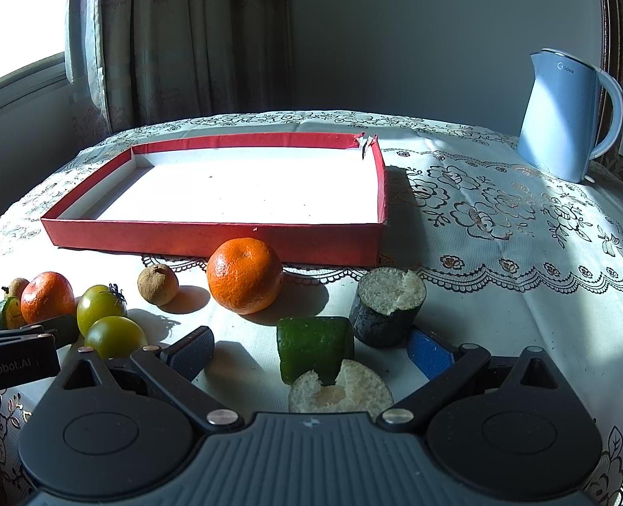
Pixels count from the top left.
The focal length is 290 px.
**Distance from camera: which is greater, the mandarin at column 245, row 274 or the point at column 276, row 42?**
point at column 276, row 42

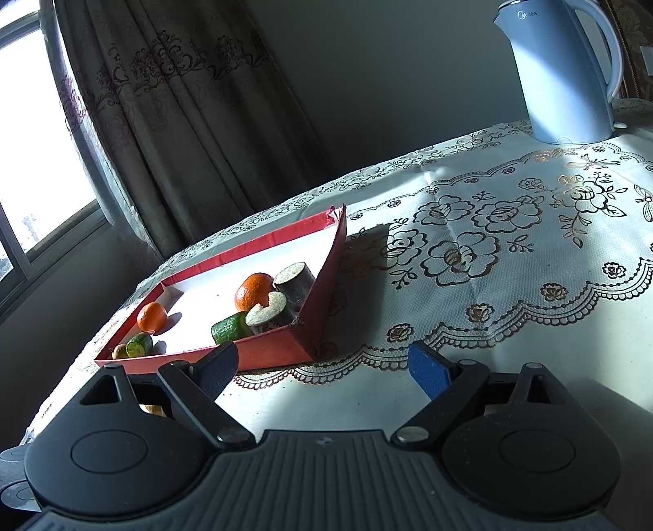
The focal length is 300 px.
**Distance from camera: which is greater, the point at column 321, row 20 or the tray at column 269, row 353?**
point at column 321, row 20

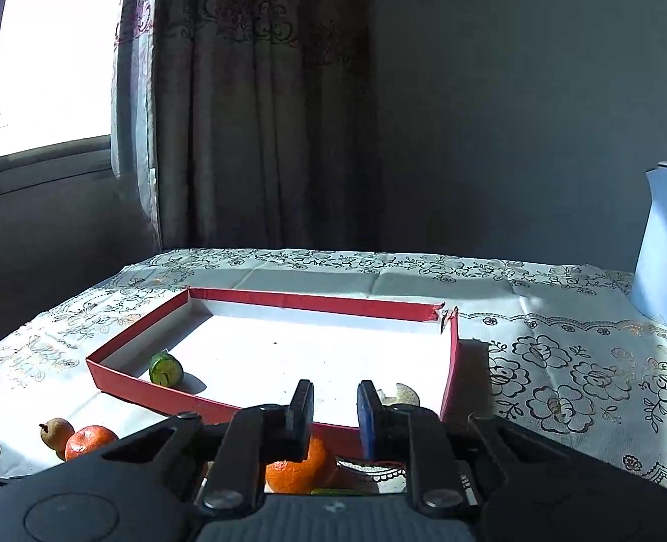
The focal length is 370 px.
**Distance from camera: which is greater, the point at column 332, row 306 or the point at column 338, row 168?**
point at column 338, row 168

